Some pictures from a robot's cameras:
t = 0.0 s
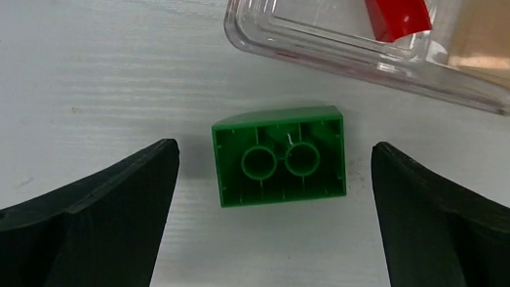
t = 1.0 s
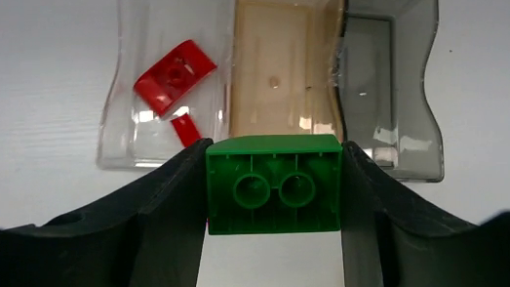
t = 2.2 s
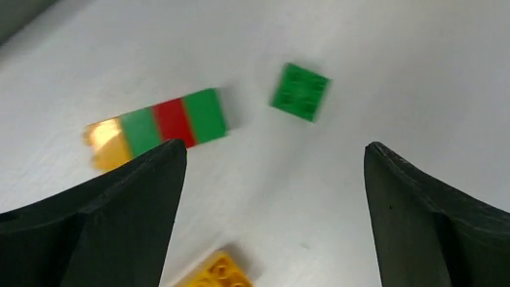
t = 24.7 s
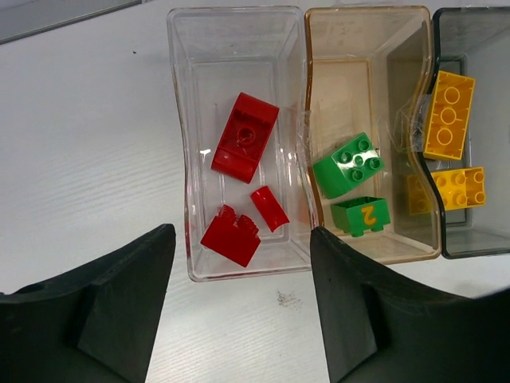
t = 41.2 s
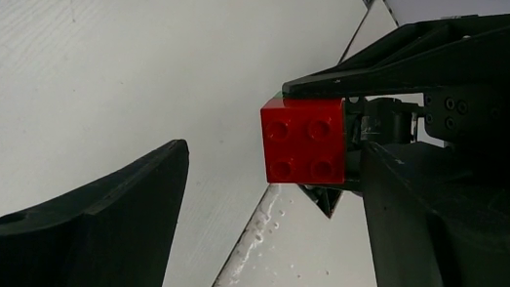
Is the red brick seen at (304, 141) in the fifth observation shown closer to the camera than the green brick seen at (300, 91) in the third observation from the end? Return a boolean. True
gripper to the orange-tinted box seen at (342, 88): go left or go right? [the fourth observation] Right
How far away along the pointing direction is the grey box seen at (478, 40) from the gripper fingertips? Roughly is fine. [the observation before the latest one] 16cm
